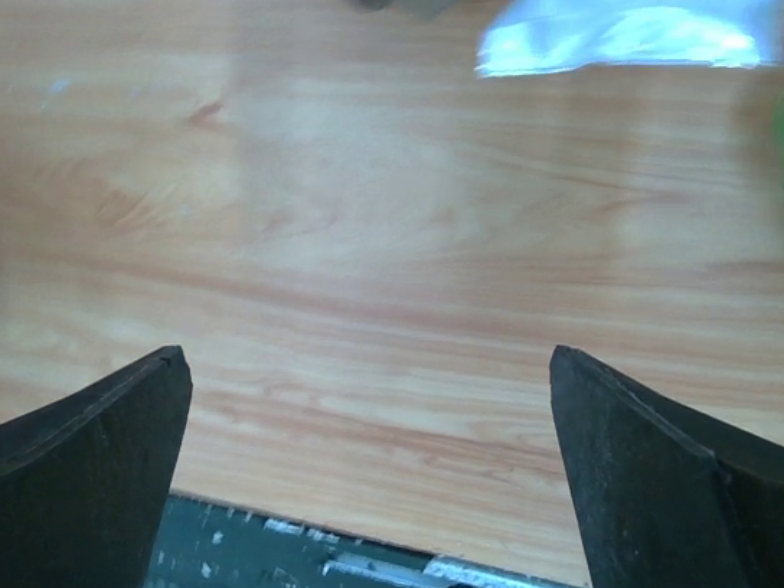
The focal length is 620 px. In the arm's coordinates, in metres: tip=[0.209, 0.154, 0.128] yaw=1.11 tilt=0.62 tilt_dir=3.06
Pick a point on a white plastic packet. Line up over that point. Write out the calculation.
White plastic packet: at (618, 5)
Where the gripper would land: (429, 251)
Error right in the picture ≈ 0.064 m
Error up in the picture ≈ 0.091 m
Picture right, in the arm's axes = (cos(yaw), sin(yaw)) = (cos(1.11), sin(1.11)) = (0.445, 0.896)
Picture up, in the arm's axes = (-sin(yaw), cos(yaw)) = (-0.896, 0.445)
Move = error right × picture right + error up × picture up = 0.064 × (0.445, 0.896) + 0.091 × (-0.896, 0.445) = (-0.053, 0.098) m
Target = tip + move = (0.209, 0.154) + (-0.053, 0.098) = (0.156, 0.252) m
Length of the move = √((-0.053)² + 0.098²) = 0.111 m
Already lined up (within 0.02 m)? 0.111 ≥ 0.02, so no
